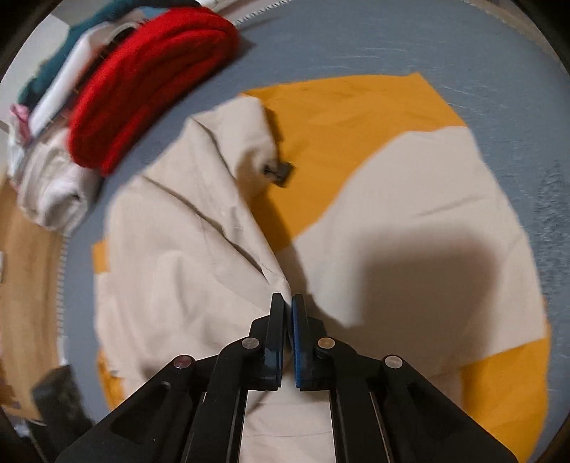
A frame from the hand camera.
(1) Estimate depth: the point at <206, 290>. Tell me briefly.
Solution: Its depth is about 0.161 m.
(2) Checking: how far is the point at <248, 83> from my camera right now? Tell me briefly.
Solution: 0.282 m from the camera.
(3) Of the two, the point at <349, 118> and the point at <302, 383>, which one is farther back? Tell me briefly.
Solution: Looks like the point at <349, 118>.
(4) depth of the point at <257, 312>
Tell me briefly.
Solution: I'd say 0.142 m.
